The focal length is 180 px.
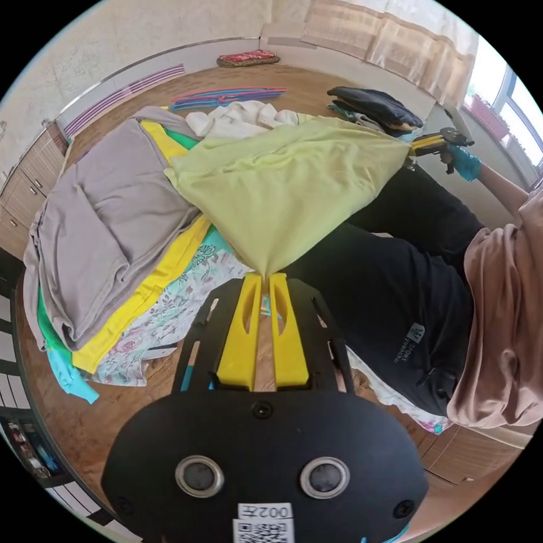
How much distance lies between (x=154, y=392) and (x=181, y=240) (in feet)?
3.410

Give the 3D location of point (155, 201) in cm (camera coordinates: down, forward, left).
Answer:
(-14.6, 30.4, 24.3)

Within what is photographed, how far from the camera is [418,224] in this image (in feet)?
1.029

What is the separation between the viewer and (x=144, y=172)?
32.4 centimetres

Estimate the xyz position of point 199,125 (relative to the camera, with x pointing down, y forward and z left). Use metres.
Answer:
(-0.410, 0.370, 0.203)

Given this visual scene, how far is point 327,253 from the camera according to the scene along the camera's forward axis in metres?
0.289

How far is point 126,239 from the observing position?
10.60 inches

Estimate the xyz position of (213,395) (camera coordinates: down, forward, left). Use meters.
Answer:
(0.042, 0.049, 0.020)

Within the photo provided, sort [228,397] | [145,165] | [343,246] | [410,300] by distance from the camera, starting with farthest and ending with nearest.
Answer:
[145,165], [343,246], [410,300], [228,397]

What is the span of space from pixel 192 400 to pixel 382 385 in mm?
442

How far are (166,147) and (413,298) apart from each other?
2.047 feet

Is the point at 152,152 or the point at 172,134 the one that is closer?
the point at 152,152

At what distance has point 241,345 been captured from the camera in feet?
0.239

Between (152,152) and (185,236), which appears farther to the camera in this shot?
(152,152)

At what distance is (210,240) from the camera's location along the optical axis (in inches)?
12.59

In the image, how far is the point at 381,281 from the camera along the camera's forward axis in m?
0.235

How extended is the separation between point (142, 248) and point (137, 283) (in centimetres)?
6.8

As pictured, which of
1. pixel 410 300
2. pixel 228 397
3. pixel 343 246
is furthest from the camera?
pixel 343 246

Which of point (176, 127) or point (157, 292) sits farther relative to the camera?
point (176, 127)

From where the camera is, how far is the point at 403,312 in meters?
0.211

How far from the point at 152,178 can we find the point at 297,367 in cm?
46.1

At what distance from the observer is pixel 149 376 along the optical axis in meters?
0.783

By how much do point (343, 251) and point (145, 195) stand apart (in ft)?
1.376
